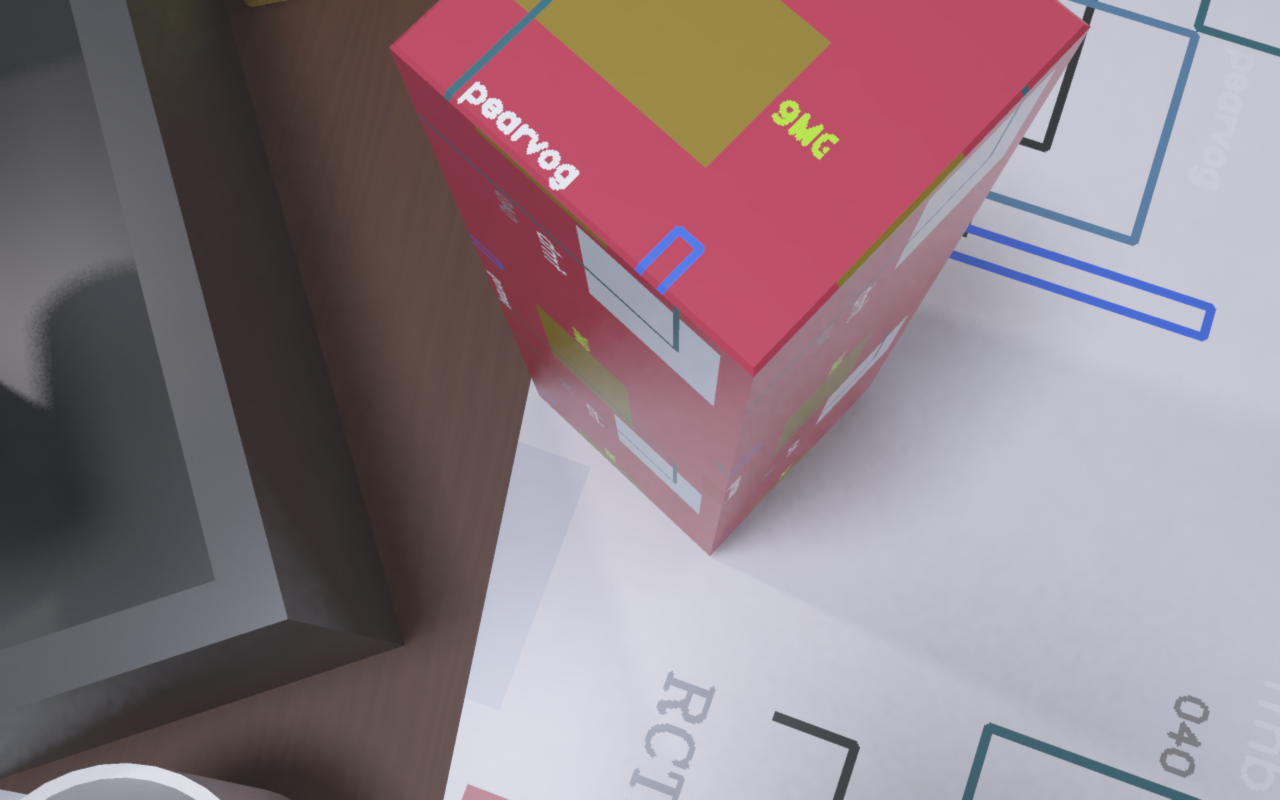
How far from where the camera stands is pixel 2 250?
0.412 m

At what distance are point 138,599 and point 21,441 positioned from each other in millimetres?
61

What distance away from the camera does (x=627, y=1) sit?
7.41 inches

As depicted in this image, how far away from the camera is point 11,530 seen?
0.392 metres

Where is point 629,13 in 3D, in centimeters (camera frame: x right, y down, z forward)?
(-0.1, -5.5, 18.8)

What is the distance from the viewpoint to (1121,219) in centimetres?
40.8

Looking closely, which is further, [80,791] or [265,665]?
[265,665]

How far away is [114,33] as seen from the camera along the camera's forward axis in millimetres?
298

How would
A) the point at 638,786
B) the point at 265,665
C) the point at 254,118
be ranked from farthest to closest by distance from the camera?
the point at 254,118 → the point at 638,786 → the point at 265,665

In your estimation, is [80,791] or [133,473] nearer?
[80,791]

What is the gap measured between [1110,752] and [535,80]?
27.8 cm

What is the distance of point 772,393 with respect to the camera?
0.208 metres

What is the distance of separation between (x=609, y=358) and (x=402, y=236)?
0.180 metres

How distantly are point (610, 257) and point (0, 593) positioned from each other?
283 mm

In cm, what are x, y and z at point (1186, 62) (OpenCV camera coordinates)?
(17.2, -10.6, 42.0)

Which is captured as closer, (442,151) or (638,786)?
(442,151)

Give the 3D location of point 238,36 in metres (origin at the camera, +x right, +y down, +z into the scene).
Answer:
(-0.129, -0.117, 0.429)

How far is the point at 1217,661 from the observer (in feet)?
1.241

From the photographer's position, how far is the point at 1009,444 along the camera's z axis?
39.4 cm

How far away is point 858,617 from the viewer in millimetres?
383

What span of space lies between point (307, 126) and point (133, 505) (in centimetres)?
12.9

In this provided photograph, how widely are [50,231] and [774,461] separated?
0.803 feet

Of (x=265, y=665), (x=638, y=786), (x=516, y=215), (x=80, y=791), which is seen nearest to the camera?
(x=516, y=215)
